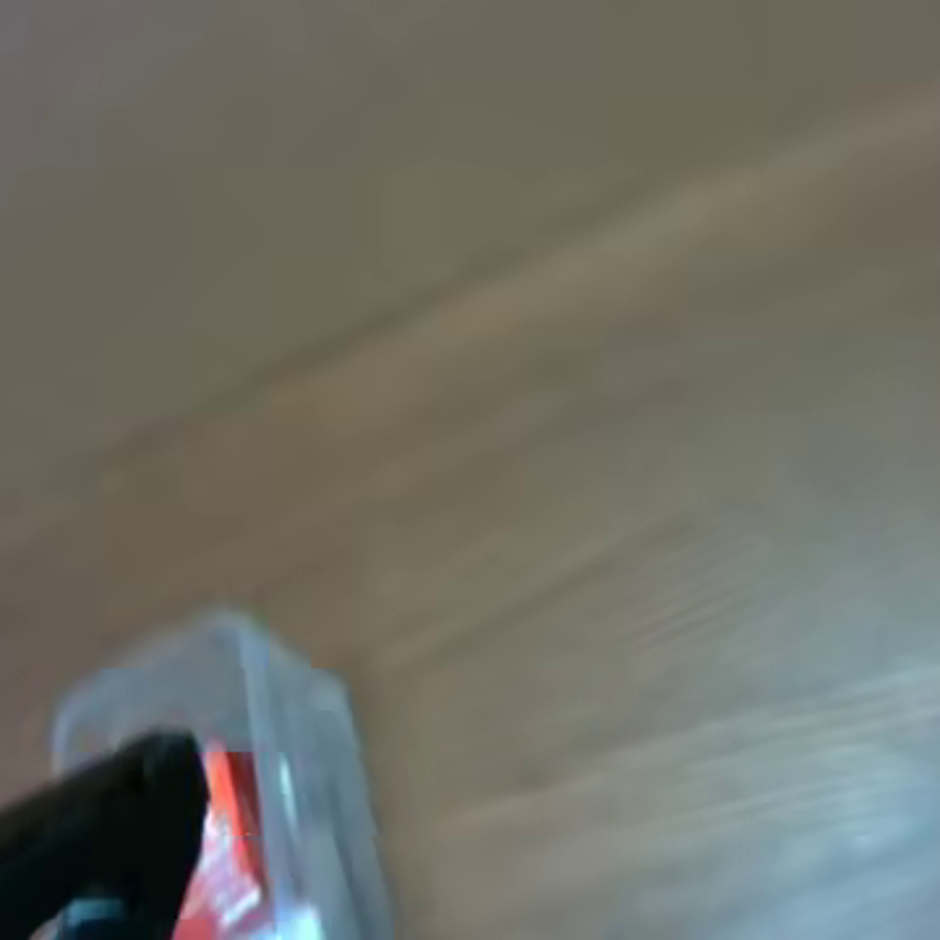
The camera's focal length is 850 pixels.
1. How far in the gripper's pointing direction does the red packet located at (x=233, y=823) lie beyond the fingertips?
0.227 meters
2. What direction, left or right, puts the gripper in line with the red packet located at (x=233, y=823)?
left
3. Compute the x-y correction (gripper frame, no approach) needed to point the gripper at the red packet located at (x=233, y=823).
left 0.177 meters, down 0.257 meters
